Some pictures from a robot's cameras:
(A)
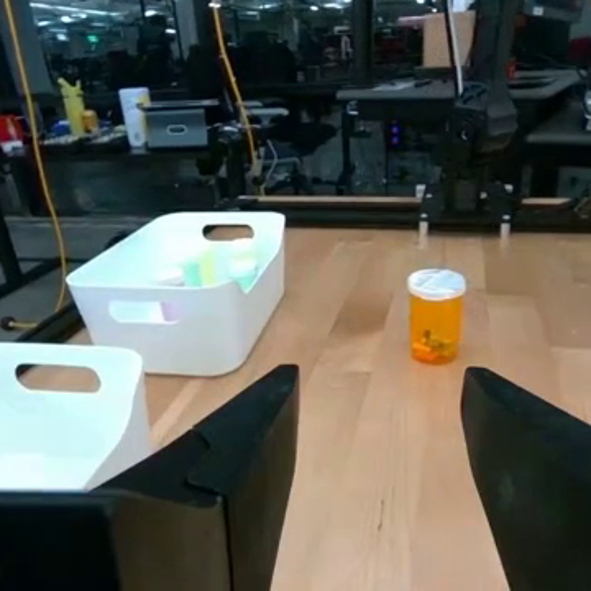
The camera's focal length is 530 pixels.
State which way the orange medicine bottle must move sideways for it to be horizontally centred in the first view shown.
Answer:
left
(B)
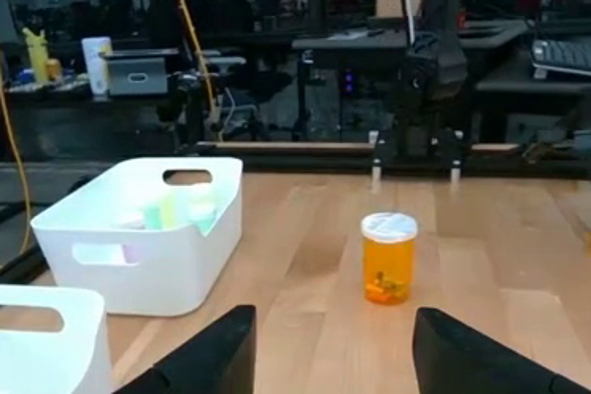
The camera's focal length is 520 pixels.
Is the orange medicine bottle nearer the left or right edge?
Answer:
right
